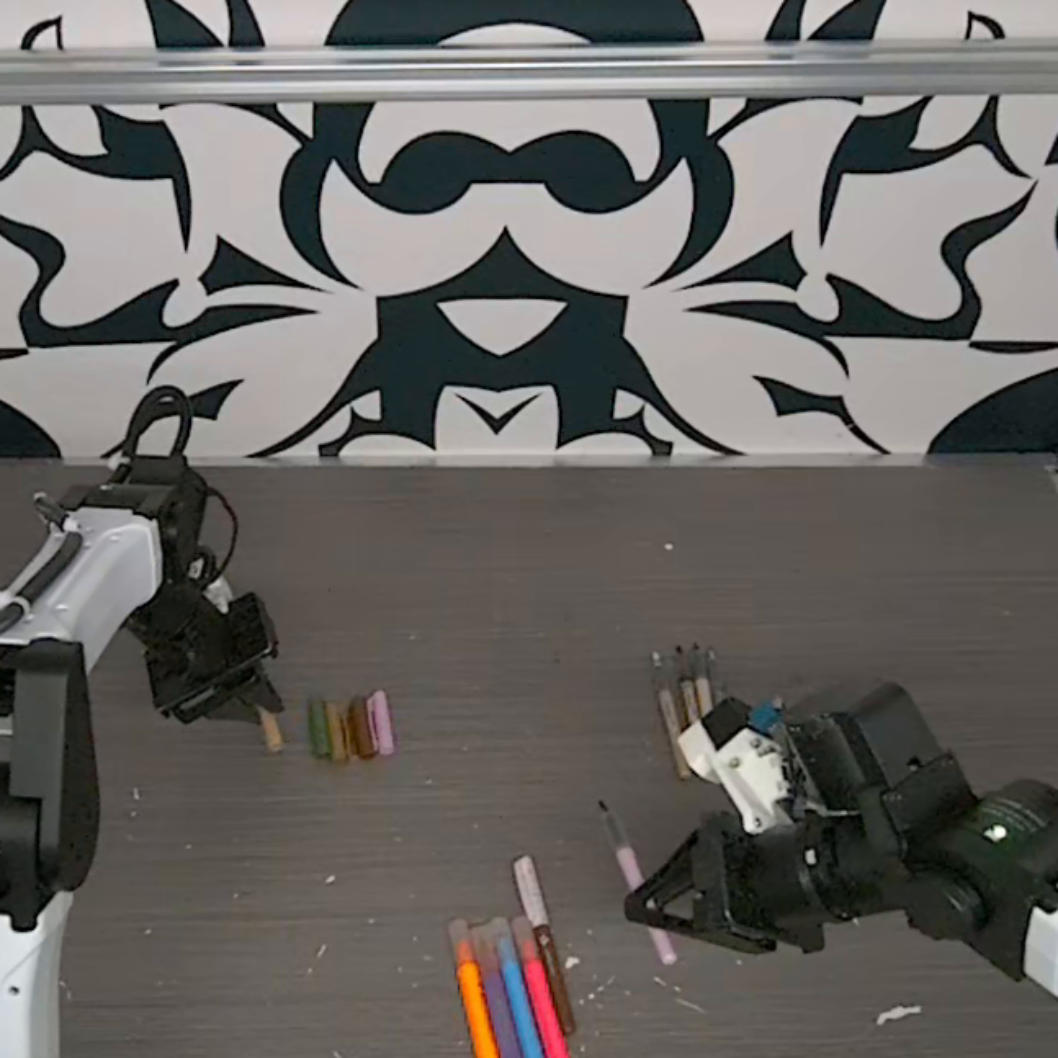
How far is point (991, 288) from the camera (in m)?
1.13
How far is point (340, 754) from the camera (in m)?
1.01
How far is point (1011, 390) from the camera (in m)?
1.22
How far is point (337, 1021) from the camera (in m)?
0.89
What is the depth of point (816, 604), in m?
1.16
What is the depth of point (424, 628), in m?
1.11
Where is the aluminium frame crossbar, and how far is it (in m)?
(288, 72), 0.972 m
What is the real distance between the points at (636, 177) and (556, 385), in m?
0.23
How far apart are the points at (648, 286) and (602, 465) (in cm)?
20.6
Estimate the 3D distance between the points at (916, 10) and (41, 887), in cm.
86.7
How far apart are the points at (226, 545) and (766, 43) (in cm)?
56.6
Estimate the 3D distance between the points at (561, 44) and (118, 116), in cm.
35.6
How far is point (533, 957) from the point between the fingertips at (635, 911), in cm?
15.2
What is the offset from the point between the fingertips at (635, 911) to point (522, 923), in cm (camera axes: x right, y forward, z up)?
-6.2, 14.5, -4.6
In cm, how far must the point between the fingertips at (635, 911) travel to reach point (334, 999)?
25.0
